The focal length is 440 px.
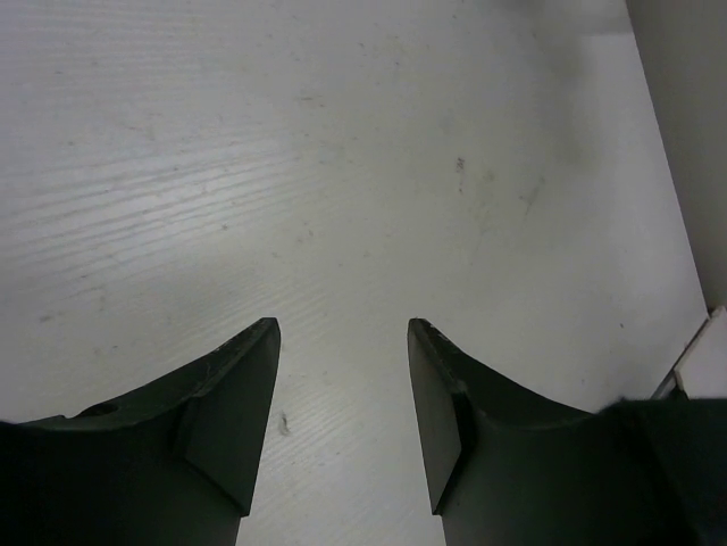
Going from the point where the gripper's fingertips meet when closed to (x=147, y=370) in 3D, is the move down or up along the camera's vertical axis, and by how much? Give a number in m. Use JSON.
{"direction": "down", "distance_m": 0.019}

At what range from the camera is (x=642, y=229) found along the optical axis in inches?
18.20

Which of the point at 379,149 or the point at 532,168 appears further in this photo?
the point at 532,168

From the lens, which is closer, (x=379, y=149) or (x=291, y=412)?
(x=291, y=412)

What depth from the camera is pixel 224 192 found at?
0.648 ft

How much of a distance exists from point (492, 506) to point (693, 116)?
65.9 centimetres

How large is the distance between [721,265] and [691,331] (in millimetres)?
127

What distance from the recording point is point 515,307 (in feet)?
1.038

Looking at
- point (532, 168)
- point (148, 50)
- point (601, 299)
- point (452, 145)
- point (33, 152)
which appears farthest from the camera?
point (601, 299)

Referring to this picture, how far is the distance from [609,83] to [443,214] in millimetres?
308

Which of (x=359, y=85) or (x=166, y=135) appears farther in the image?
(x=359, y=85)

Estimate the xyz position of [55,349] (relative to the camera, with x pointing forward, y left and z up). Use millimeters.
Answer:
(155, 106, -25)

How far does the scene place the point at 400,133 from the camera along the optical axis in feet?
0.871

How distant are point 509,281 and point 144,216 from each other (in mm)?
241

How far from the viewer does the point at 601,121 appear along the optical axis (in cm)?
42.9

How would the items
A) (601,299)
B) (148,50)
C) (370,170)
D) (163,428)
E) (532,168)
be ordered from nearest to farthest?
(163,428)
(148,50)
(370,170)
(532,168)
(601,299)

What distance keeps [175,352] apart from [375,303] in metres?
0.106

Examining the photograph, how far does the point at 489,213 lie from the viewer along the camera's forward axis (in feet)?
1.016

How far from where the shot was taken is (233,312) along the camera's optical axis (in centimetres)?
19.5

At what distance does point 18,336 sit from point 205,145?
103 millimetres

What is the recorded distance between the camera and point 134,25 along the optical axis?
18.2 cm

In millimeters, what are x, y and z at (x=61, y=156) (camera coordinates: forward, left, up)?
(162, 109, 45)

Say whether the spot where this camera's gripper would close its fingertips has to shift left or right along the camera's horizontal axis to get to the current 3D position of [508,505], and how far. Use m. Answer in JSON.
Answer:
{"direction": "right", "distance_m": 0.026}

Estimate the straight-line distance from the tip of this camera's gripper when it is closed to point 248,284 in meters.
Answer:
0.068

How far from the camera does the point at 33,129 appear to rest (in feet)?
0.518

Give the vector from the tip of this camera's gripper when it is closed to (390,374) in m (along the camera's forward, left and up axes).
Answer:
(0.094, -0.024, -0.036)

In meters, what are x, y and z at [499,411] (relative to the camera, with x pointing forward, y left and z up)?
(0.070, -0.023, -0.021)
